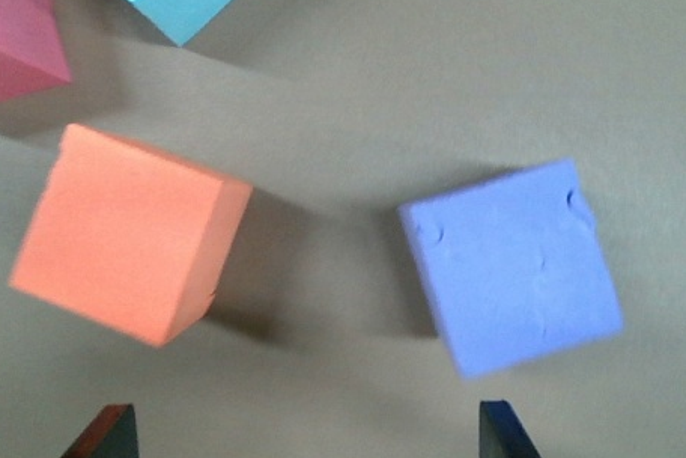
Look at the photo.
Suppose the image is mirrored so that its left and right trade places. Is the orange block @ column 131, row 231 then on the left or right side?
Right
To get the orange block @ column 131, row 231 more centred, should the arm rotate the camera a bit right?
No
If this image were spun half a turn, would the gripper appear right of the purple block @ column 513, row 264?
Yes
